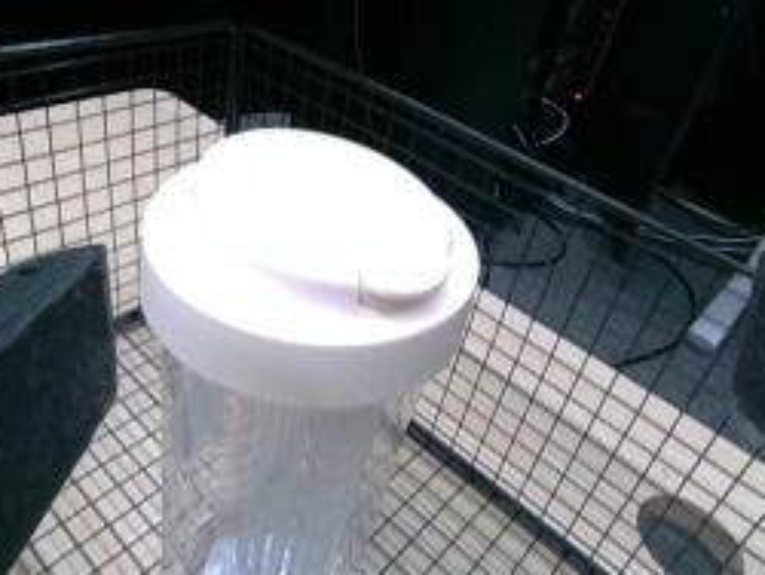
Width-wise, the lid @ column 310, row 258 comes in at 76 millimeters.
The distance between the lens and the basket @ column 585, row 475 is 337 millimeters.
